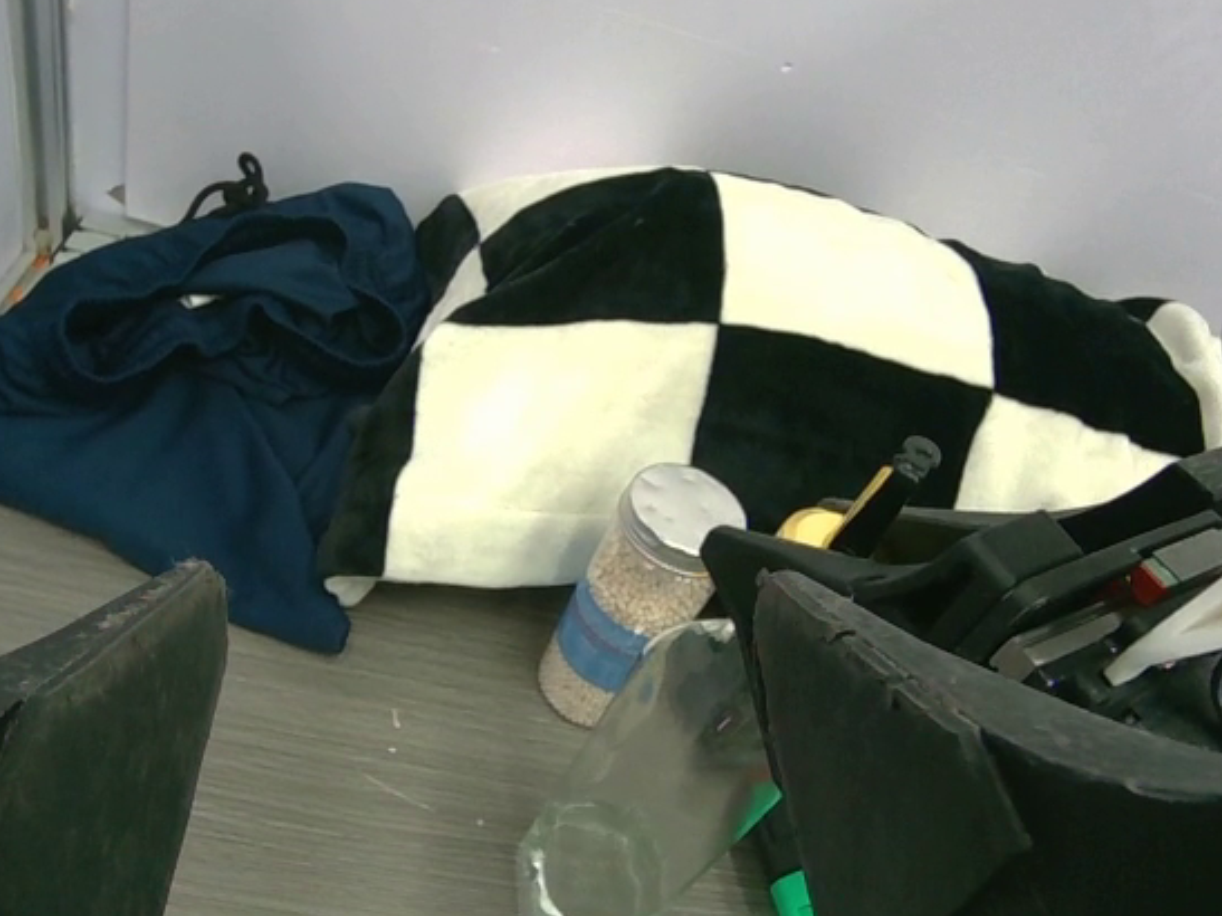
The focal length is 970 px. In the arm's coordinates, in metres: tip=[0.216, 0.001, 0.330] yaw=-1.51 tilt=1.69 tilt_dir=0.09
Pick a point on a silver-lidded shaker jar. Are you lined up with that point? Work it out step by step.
Silver-lidded shaker jar: pixel (642, 593)
Going straight down, the gripper lands: below the picture
Error right in the picture ~ 0.123 m
Error up in the picture ~ 0.189 m
Picture right, in the arm's axes = (cos(yaw), sin(yaw)) = (cos(-1.51), sin(-1.51)) = (0.061, -0.998)
Picture up, in the arm's axes = (-sin(yaw), cos(yaw)) = (0.998, 0.061)
Move = error right * picture right + error up * picture up = 0.123 * (0.061, -0.998) + 0.189 * (0.998, 0.061) = (0.196, -0.111) m
Goal = tip + move = (0.216, 0.001) + (0.196, -0.111) = (0.412, -0.110) m
Length of the move = sqrt(0.196**2 + (-0.111)**2) = 0.225 m
Lined up (within 0.02 m)? 0.225 >= 0.02, so no
